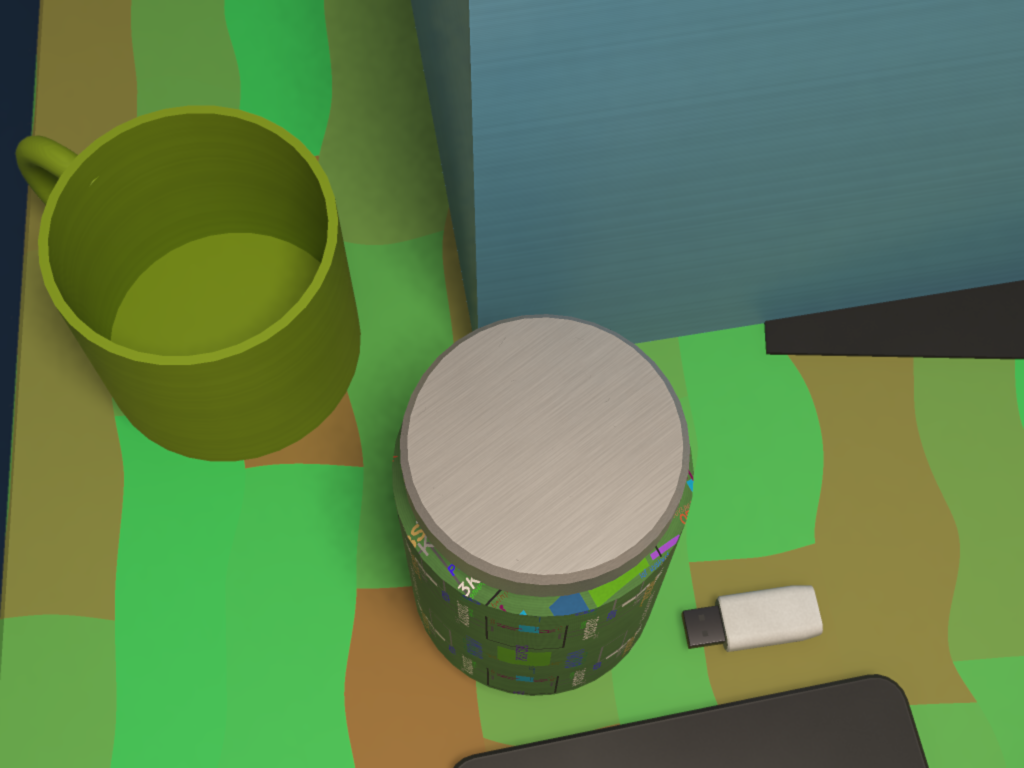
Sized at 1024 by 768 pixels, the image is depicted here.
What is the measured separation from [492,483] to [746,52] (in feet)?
0.415

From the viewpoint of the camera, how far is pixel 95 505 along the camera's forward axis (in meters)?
0.488

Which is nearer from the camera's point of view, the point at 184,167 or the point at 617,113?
the point at 617,113

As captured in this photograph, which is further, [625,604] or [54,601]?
[54,601]

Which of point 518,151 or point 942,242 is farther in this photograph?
point 942,242

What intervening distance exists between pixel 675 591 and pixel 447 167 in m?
0.168

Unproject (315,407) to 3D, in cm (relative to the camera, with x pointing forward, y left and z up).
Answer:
(48.7, 6.7, -0.8)

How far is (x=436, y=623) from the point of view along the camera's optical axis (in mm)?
428

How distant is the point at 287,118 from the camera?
0.552m

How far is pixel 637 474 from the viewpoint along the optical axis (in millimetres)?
360

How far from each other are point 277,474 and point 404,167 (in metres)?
0.130

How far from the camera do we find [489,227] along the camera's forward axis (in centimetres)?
42.0

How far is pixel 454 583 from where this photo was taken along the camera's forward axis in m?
0.368

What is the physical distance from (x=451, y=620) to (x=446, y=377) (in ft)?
0.251

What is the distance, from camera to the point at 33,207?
535 millimetres

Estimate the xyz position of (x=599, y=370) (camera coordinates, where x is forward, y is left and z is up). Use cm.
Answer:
(37.2, -2.3, 0.4)

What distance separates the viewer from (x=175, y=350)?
507mm
